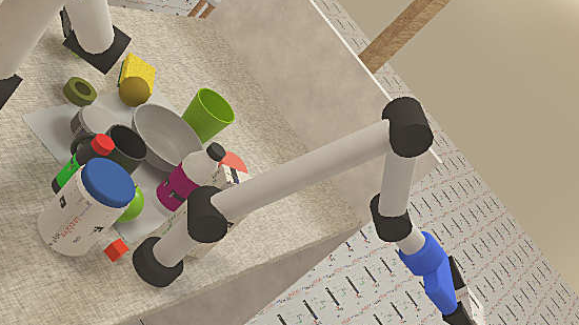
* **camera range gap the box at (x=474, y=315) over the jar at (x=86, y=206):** 284mm
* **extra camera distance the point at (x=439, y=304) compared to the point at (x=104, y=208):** 209mm
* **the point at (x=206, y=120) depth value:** 1326mm
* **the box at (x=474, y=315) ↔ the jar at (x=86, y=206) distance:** 672mm
